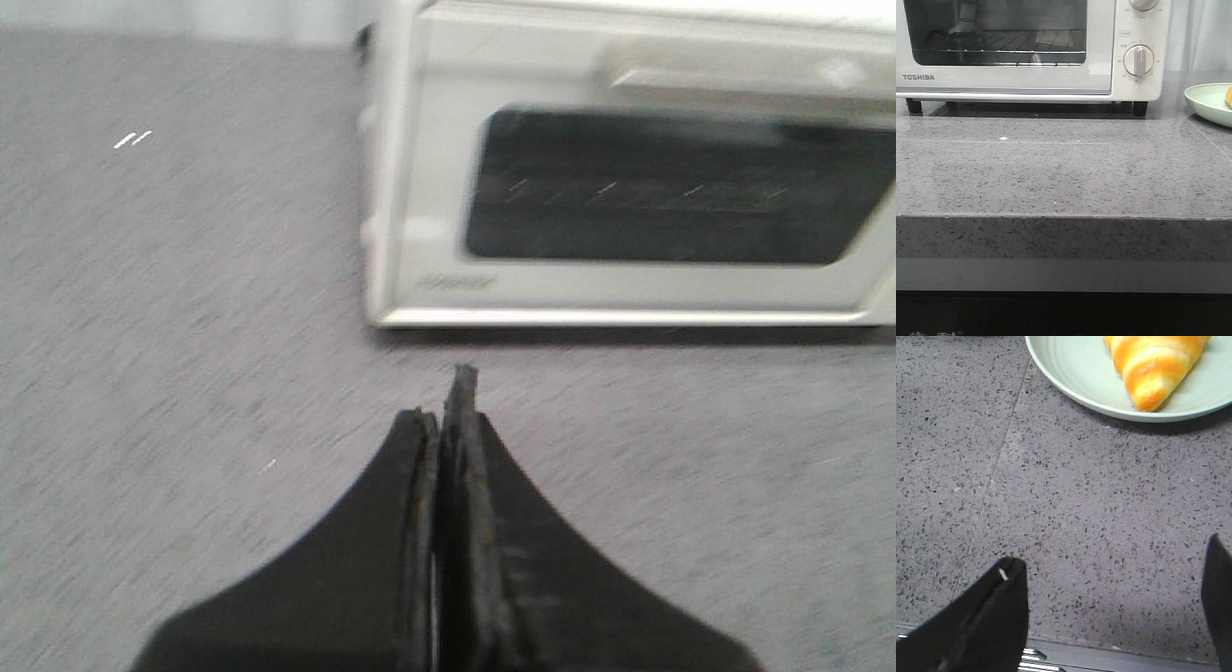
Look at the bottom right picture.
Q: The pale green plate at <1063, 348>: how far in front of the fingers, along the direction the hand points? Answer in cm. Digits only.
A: 24.0
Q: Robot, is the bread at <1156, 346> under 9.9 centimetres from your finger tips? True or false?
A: false
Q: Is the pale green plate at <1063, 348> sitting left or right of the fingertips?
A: left
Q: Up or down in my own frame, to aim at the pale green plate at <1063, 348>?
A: up
